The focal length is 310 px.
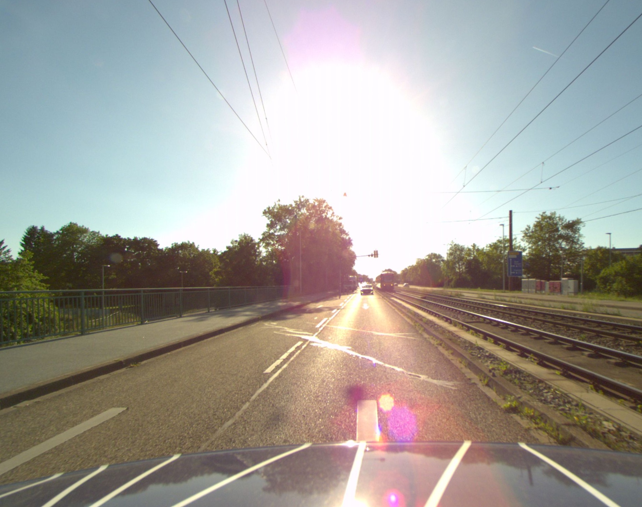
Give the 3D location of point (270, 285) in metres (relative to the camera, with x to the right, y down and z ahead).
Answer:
(-4.53, 3.04, 29.72)

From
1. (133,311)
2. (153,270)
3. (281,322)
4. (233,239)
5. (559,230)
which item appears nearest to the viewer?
(133,311)

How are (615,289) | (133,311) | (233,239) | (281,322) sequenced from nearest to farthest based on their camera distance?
(133,311)
(281,322)
(615,289)
(233,239)

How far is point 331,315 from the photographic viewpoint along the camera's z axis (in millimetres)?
16398

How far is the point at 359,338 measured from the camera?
9149mm

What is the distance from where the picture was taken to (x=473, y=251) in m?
73.2

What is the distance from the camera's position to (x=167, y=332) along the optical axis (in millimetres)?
10956

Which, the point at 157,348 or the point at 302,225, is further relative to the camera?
the point at 302,225

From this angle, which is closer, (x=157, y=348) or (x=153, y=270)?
(x=157, y=348)

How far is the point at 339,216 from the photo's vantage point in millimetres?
46307

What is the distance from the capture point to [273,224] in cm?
4516

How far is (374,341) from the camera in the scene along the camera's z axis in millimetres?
8594

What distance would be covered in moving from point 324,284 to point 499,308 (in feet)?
154

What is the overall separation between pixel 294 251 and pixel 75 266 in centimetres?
4871

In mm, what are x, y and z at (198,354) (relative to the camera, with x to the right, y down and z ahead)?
(-3050, 2603, 8176)

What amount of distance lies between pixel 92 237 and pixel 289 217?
6380 centimetres

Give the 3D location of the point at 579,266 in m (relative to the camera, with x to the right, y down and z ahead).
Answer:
(42.29, 1.93, 45.34)

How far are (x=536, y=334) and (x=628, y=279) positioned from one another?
2045cm

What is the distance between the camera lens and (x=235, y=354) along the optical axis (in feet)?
25.7

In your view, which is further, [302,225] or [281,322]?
[302,225]

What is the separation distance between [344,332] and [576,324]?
8.67 m

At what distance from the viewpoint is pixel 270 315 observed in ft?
52.9

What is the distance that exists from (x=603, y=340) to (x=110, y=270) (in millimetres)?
88864
